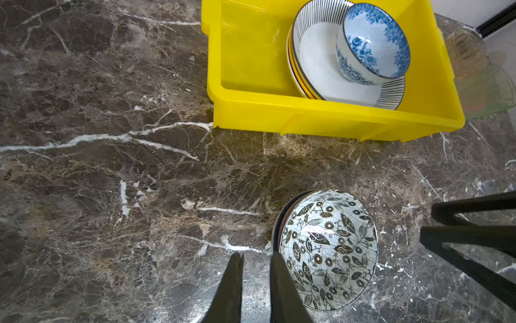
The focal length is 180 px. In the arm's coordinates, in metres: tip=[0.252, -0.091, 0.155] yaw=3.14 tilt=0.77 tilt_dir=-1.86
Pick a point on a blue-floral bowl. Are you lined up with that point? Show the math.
Blue-floral bowl: at (374, 42)
Spot straight below the gripper: (222, 235)
Error right in the picture ~ 0.233 m
Error up in the picture ~ 0.282 m
Picture right, in the arm's axes = (cos(yaw), sin(yaw)) = (cos(3.14), sin(3.14)) = (-1.000, 0.002)
Picture up, in the arm's axes = (-sin(yaw), cos(yaw)) = (-0.002, -1.000)
Move = error right * picture right + error up * picture up = 0.233 * (-1.000, 0.002) + 0.282 * (-0.002, -1.000) = (-0.234, -0.282) m
New position = tip + move = (0.252, -0.091) + (-0.234, -0.282) = (0.018, -0.373) m
Length of the move = sqrt((-0.234)**2 + (-0.282)**2) = 0.366 m
Lined up (within 0.02 m)? 0.366 >= 0.02, so no
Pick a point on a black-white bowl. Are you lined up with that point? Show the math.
Black-white bowl: at (328, 252)
Spot straight below the gripper: (222, 235)
Error right in the picture ~ 0.133 m
Error up in the picture ~ -0.021 m
Picture right, in the arm's axes = (cos(yaw), sin(yaw)) = (cos(3.14), sin(3.14)) = (-1.000, 0.002)
Picture up, in the arm's axes = (-sin(yaw), cos(yaw)) = (-0.002, -1.000)
Move = error right * picture right + error up * picture up = 0.133 * (-1.000, 0.002) + (-0.021) * (-0.002, -1.000) = (-0.133, 0.021) m
New position = tip + move = (0.252, -0.091) + (-0.133, 0.021) = (0.119, -0.070) m
Length of the move = sqrt((-0.133)**2 + 0.021**2) = 0.135 m
Lined up (within 0.02 m)? 0.135 >= 0.02, so no
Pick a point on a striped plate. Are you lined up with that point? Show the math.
Striped plate: at (315, 55)
Spot straight below the gripper: (222, 235)
Error right in the picture ~ 0.137 m
Error up in the picture ~ 0.261 m
Picture right, in the arm's axes = (cos(yaw), sin(yaw)) = (cos(3.14), sin(3.14)) = (-1.000, 0.002)
Picture up, in the arm's axes = (-sin(yaw), cos(yaw)) = (-0.002, -1.000)
Move = error right * picture right + error up * picture up = 0.137 * (-1.000, 0.002) + 0.261 * (-0.002, -1.000) = (-0.138, -0.261) m
New position = tip + move = (0.252, -0.091) + (-0.138, -0.261) = (0.114, -0.352) m
Length of the move = sqrt((-0.138)**2 + (-0.261)**2) = 0.295 m
Lined up (within 0.02 m)? 0.295 >= 0.02, so no
